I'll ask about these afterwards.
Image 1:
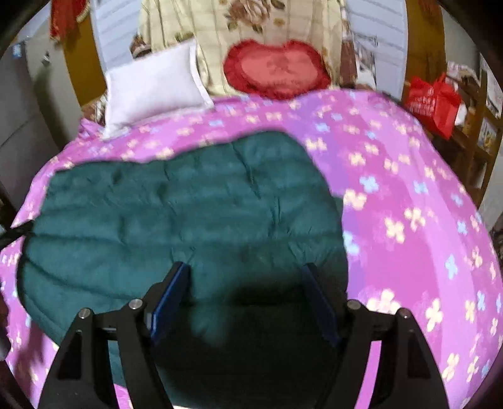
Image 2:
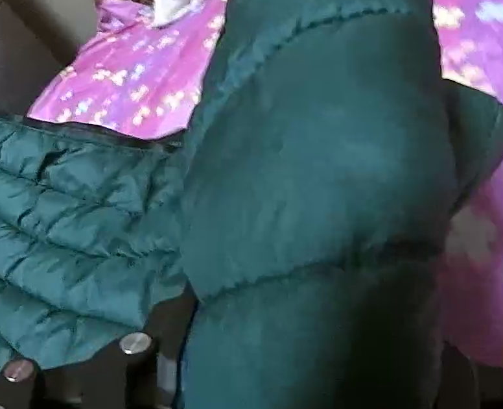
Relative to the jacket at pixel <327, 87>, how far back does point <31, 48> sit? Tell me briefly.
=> 49.5 inches behind.
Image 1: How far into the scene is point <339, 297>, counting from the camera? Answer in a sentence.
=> It's about 3.0 inches away.
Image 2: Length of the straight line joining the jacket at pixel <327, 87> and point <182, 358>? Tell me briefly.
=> Just about 2.4 inches.
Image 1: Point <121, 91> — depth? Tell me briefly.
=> Roughly 19.8 inches.
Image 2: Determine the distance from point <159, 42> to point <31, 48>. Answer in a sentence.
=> I get 38.8 inches.
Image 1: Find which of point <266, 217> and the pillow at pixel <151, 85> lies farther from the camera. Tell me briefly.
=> Farther: the pillow at pixel <151, 85>
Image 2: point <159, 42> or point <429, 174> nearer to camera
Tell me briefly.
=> Going with point <429, 174>.
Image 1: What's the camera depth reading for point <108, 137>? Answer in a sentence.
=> Point <108, 137> sits about 20.3 inches away.
